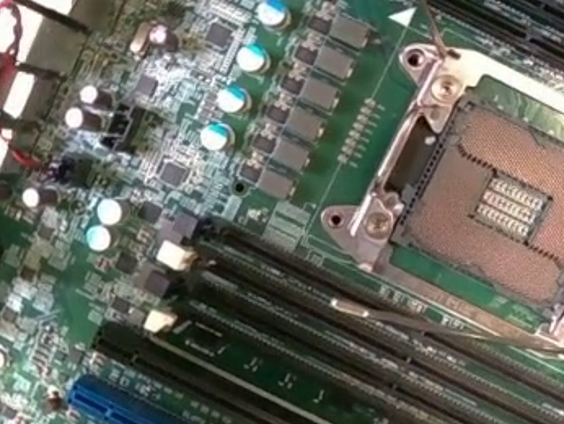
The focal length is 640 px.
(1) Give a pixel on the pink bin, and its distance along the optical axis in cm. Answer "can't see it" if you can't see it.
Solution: can't see it
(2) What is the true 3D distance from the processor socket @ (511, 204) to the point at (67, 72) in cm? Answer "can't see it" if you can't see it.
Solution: 14.7 centimeters
